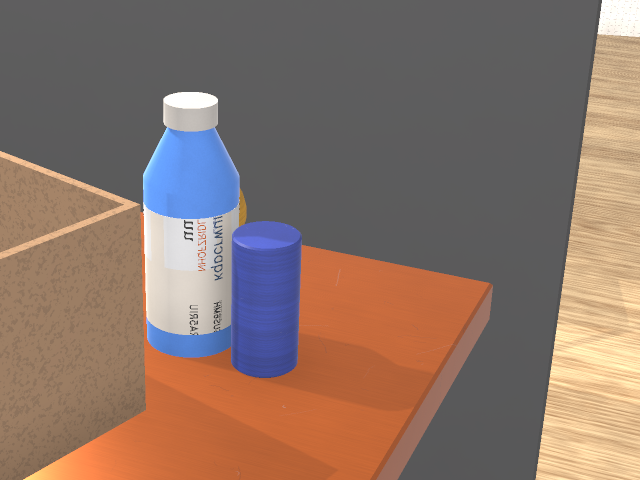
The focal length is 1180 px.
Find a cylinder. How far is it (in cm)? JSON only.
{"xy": [265, 298], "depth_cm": 64.6}
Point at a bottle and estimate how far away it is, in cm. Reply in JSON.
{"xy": [189, 231], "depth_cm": 65.2}
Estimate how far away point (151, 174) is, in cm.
65.3
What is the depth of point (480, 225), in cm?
104.8
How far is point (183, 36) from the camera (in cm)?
108.8
